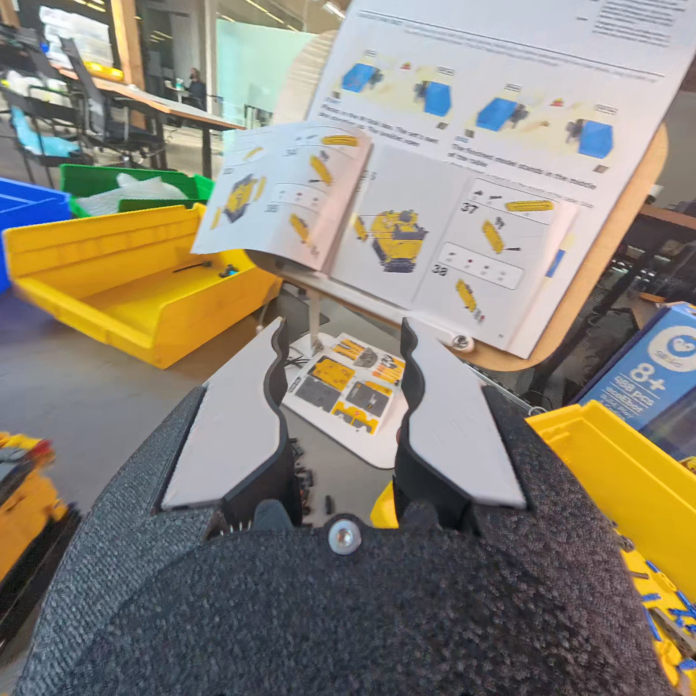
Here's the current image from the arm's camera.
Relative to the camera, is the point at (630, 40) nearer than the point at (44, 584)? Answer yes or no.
No.
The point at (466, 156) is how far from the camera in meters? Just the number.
0.257
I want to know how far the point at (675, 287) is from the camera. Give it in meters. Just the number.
2.265
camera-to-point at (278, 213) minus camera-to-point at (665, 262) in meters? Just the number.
-2.282
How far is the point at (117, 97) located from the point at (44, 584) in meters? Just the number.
3.694
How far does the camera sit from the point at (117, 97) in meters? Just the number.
2.490
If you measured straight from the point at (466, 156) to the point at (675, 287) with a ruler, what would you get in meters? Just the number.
3.169
